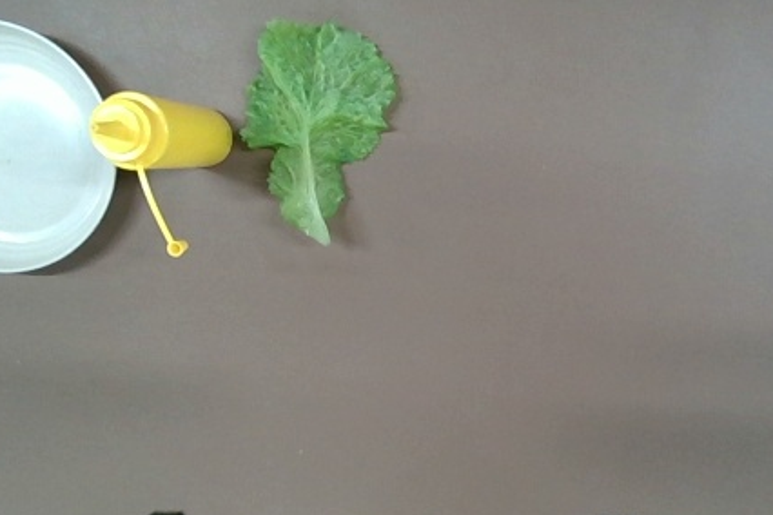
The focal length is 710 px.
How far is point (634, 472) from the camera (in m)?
0.612
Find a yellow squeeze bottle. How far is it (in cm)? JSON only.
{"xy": [140, 131], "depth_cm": 42.3}
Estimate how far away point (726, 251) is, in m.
0.576
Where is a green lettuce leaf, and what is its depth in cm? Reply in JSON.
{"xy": [322, 93], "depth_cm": 54.7}
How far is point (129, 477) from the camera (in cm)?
62.6
